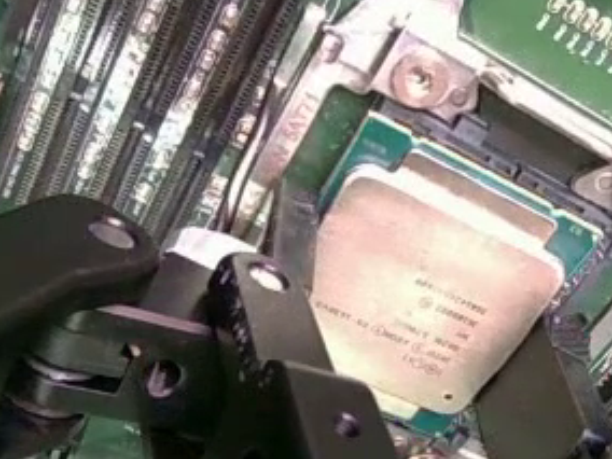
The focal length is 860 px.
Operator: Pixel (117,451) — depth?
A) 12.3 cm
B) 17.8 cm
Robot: B
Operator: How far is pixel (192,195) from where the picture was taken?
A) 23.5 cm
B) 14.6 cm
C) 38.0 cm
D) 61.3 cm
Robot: B
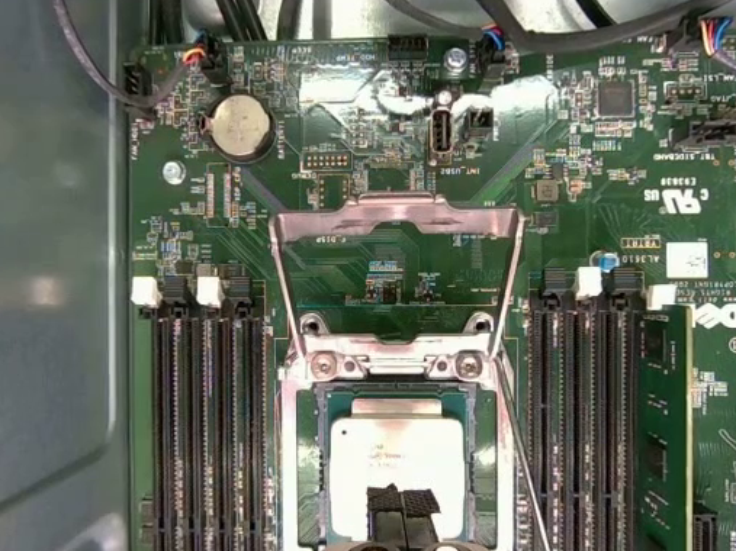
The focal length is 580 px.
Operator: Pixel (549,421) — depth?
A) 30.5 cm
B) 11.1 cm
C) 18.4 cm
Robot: C
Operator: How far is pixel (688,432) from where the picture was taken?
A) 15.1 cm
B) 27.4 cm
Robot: A
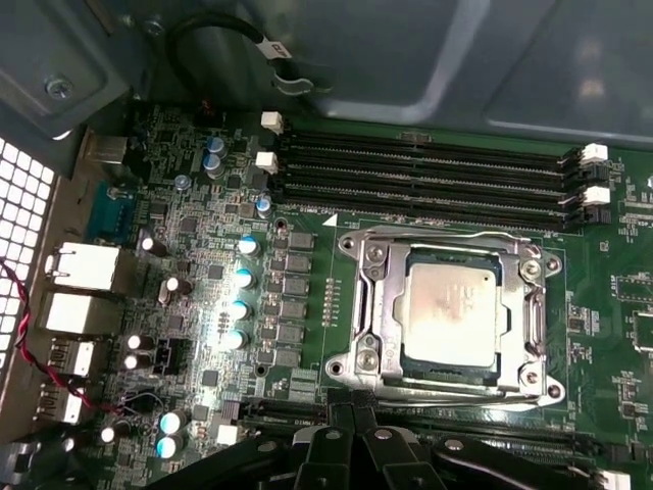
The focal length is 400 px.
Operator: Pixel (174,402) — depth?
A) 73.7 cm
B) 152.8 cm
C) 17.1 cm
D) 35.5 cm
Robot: C
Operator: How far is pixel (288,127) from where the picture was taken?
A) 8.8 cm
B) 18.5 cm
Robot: B
